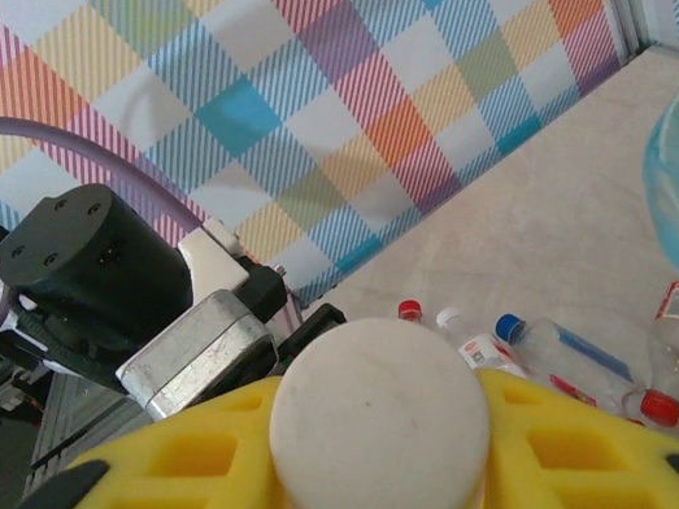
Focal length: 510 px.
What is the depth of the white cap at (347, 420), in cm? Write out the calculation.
Actual span ~ 3.1 cm
Endpoints: (271, 420), (487, 420)
Apparent span = 487 - 271 = 216 px
Distance from the camera = focal length * actual span / apparent span = 510 * 3.1 / 216 = 7.3 cm
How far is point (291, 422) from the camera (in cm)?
7.2
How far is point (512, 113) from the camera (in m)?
0.864
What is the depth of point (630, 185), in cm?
65.9
